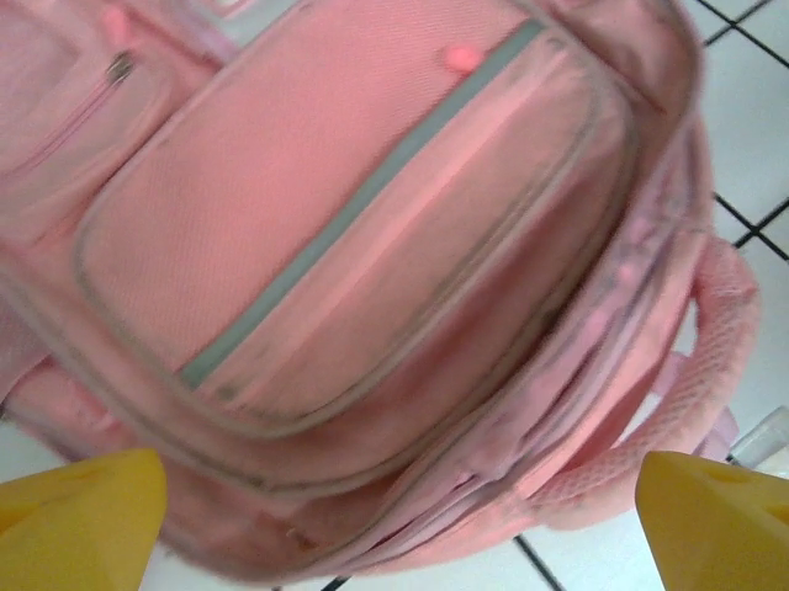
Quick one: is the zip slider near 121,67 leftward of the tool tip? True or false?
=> True
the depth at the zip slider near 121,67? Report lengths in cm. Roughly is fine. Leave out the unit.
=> 23
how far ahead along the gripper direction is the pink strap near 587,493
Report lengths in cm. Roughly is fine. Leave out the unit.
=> 5
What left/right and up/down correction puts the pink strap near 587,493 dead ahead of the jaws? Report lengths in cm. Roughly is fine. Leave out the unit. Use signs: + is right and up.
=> [7, -6]
